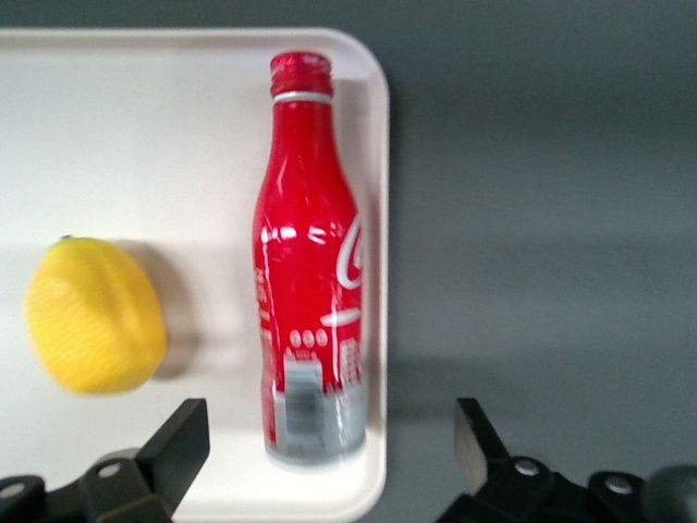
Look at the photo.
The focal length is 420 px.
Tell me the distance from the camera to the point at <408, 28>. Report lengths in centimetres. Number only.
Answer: 21.5
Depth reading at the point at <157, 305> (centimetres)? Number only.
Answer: 21.7
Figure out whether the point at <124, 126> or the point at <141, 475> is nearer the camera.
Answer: point at <141, 475>
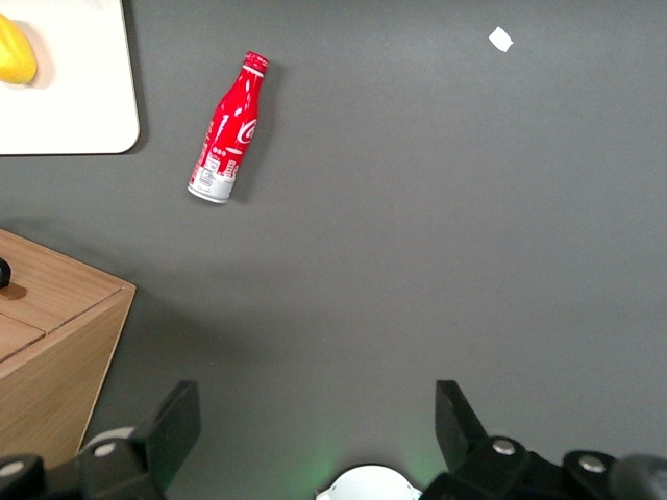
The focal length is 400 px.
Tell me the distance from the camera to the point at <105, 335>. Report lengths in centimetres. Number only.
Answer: 55.1
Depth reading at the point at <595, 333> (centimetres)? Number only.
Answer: 60.6
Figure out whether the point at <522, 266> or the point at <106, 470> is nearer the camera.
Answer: point at <106, 470>
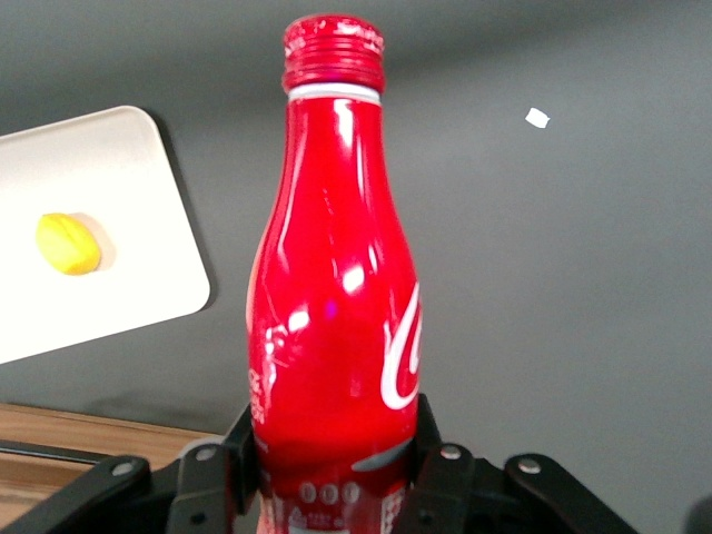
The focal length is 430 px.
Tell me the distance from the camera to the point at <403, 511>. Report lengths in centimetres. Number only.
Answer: 7.8
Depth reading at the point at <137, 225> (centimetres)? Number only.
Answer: 54.3
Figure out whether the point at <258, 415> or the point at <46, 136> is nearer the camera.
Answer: point at <258, 415>
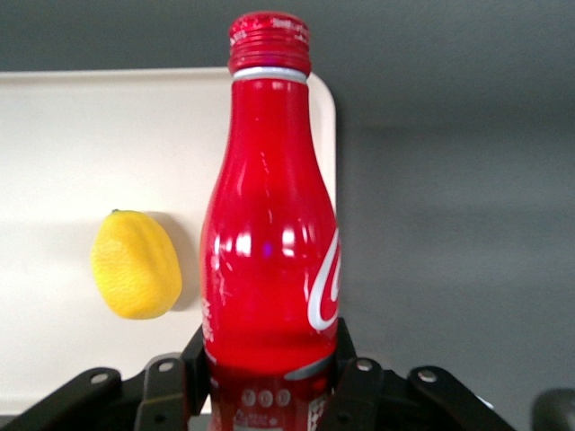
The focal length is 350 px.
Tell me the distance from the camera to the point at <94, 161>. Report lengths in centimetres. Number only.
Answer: 27.0
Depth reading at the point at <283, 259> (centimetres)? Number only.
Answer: 10.3
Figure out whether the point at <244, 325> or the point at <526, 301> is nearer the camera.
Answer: point at <244, 325>
